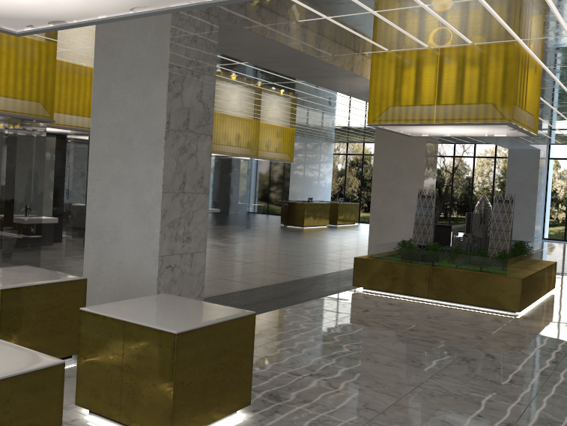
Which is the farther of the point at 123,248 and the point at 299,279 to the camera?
the point at 299,279

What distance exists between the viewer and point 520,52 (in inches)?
616

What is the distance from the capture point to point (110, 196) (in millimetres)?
10330

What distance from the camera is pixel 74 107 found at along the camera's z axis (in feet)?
60.0

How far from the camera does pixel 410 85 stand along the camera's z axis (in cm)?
1627

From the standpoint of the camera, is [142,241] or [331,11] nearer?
[142,241]

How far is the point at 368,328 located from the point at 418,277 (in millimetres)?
4212

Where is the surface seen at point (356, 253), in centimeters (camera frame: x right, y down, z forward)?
(269, 159, 2677)

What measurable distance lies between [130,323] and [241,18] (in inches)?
278

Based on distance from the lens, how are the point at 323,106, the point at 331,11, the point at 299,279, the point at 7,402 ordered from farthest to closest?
the point at 323,106 → the point at 299,279 → the point at 331,11 → the point at 7,402

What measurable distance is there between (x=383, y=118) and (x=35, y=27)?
11.3m

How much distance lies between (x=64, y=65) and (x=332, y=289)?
31.9 feet

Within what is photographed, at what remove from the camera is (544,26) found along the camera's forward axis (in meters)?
14.0

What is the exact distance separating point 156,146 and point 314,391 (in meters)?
4.22

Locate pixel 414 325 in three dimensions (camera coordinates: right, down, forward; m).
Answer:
(2.42, 2.16, 13.59)

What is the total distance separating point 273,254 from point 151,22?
1491cm

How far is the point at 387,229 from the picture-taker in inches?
894

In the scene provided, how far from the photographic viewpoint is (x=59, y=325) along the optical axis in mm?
8118

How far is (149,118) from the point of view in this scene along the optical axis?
9942 mm

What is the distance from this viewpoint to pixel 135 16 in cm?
593

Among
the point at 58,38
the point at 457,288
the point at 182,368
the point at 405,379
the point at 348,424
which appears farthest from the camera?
the point at 457,288

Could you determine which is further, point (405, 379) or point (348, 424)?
point (405, 379)

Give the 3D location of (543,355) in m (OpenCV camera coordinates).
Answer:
(4.13, 2.34, 12.17)
